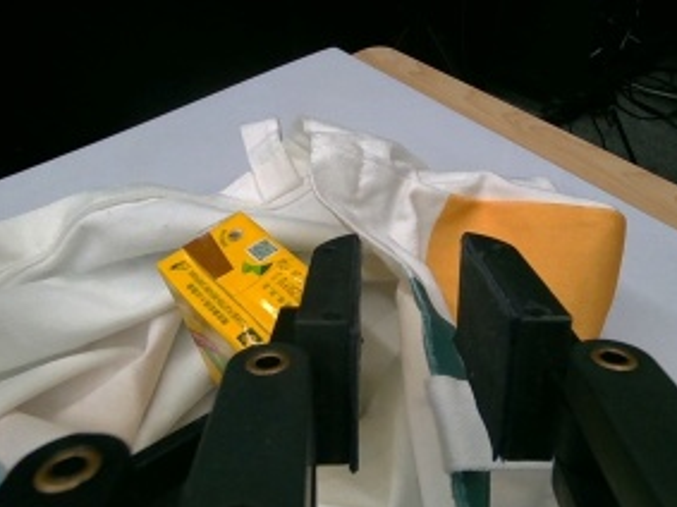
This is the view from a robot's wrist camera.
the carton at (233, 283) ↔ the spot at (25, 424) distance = 110 millimeters
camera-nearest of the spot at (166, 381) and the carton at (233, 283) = the carton at (233, 283)
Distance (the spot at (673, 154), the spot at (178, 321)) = 1609 millimeters
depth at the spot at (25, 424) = 216 millimeters
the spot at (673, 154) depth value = 1435 millimeters
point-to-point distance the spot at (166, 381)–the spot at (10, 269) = 86 millimeters
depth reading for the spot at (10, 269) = 243 millimeters
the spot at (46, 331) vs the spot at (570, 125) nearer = the spot at (46, 331)
